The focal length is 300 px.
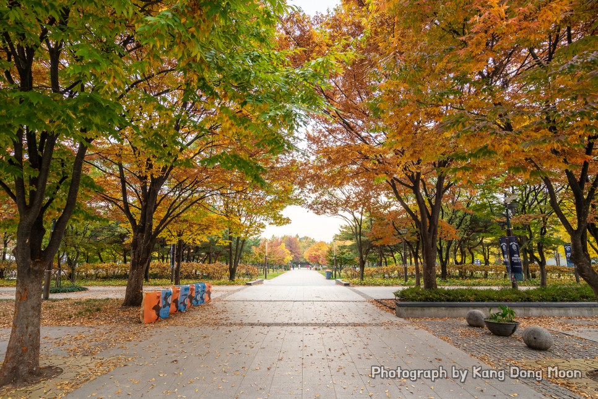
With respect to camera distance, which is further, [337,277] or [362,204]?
[337,277]

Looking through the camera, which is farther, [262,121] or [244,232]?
[244,232]

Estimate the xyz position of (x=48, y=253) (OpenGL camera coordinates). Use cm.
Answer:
(-385, -82, -463)

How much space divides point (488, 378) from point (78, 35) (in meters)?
7.24

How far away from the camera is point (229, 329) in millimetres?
7371

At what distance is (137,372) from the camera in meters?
4.58

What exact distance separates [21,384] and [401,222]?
1611 centimetres

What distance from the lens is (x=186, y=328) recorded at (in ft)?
24.9

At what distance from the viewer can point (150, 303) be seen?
8125 mm

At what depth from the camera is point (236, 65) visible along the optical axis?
177 inches

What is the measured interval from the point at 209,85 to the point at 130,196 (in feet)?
37.2

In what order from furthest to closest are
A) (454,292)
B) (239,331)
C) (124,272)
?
(124,272), (454,292), (239,331)

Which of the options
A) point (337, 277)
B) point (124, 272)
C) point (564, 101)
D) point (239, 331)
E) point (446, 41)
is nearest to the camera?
point (564, 101)

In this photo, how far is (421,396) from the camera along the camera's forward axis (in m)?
3.82

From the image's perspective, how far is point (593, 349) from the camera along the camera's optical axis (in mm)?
5871

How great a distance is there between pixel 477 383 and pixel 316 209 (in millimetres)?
15484

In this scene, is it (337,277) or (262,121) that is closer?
(262,121)

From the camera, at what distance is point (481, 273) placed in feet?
93.4

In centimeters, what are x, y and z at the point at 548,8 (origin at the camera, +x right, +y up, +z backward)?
(330, 252, -398)

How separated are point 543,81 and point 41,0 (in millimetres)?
6466

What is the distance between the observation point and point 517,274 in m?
11.7

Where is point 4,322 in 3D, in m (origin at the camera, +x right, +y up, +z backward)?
(-8.02, -3.34, -8.19)

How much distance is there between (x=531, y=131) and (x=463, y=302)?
6.68m
